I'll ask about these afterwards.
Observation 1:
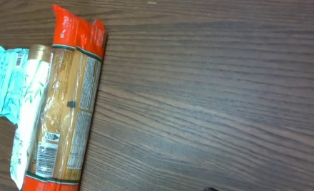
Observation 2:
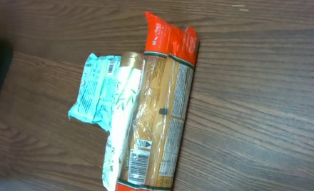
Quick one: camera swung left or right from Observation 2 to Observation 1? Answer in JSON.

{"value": "right"}

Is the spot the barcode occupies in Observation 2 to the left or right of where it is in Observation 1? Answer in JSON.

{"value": "right"}

